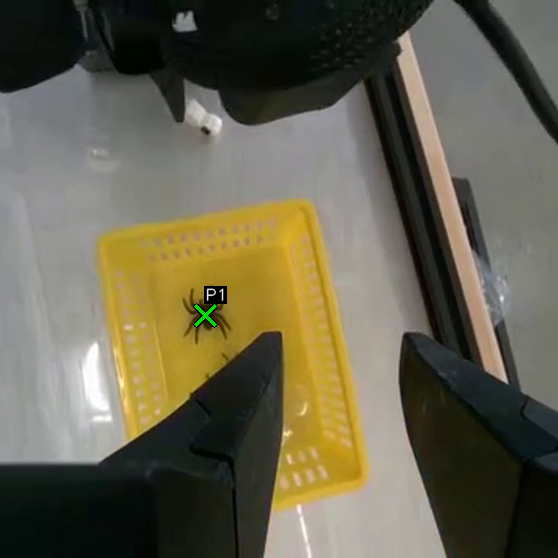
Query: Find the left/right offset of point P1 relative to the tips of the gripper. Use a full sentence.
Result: Seen from the wrist camera, point P1 is offset from the fingertips by 3 inches left.
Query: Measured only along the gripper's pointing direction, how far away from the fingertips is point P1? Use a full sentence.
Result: Ignoring sideways offset, point P1 is ahead of the fingertips along the approach axis by 7 inches.
